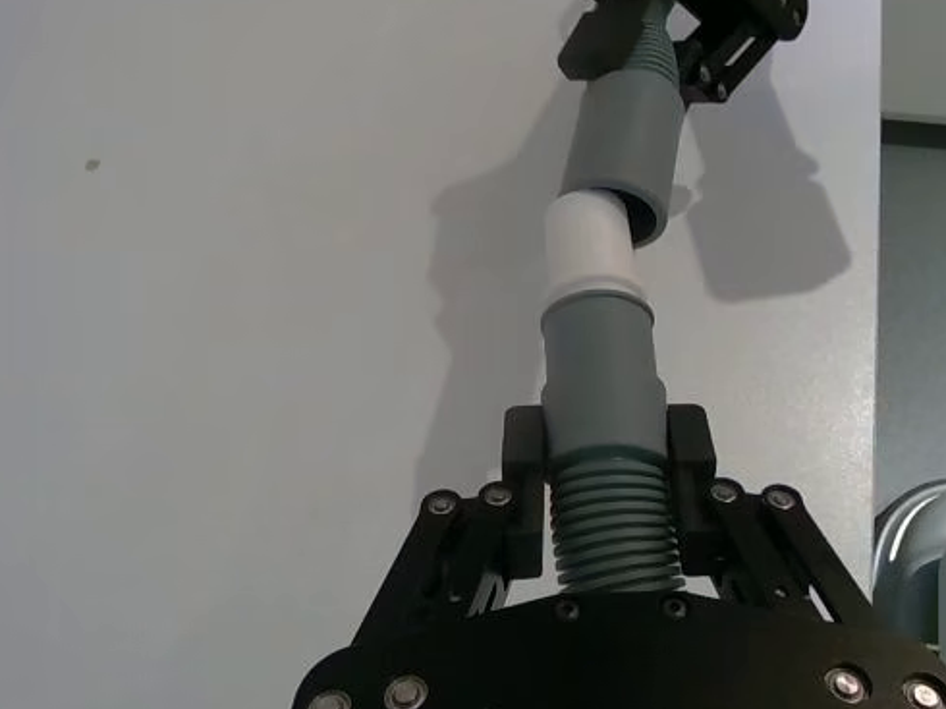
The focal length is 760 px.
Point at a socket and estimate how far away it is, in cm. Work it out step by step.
Pixel: (632, 151)
Opposite edges: (579, 108), (681, 133)
Size in the image = √((681 − 579)² + (133 − 108)²) = 105 px
Physical size ≈ 2.9 cm
Depth = focal length × physical size / size in the image = 760 × 2.9 / 105 = 21.0 cm
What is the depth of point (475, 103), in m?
0.326
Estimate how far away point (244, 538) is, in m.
0.230
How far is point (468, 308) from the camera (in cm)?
27.7
